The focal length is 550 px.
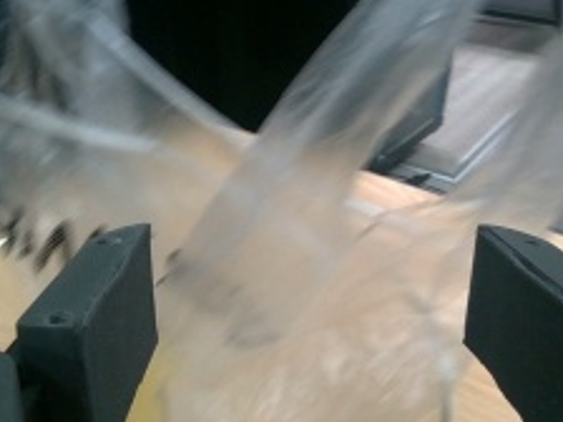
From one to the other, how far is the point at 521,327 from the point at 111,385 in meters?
0.062

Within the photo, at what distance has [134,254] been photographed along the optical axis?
0.292ft

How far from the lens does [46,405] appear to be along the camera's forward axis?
6.7cm

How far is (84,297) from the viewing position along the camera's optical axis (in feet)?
0.237

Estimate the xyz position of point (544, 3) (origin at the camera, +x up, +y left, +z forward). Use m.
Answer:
(1.104, -1.397, 2.967)

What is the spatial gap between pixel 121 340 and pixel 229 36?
1.502m

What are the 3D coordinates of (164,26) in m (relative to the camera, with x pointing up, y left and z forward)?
(0.469, 0.298, 1.395)

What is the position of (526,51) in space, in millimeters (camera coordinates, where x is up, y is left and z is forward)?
(873, -1340, 3043)

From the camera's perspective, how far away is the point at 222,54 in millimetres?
1524

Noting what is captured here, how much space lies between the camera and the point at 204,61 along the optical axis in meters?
1.538

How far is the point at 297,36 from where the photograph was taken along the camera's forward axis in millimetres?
1473

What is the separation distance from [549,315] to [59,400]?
6.7 centimetres

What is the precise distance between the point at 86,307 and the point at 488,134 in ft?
7.514

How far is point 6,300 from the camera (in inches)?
15.58

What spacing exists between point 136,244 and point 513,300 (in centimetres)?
6.2

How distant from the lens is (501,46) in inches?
122.92

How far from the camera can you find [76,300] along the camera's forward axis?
0.072 m
